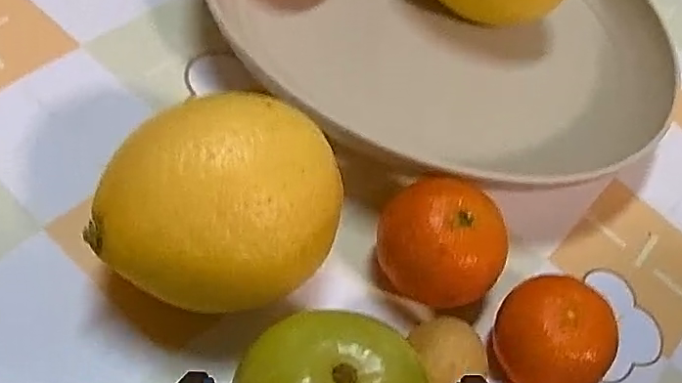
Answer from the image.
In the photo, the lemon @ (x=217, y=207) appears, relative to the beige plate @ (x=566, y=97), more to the left.
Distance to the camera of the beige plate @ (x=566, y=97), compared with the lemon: farther.
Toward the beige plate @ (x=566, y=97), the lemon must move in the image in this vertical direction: up.
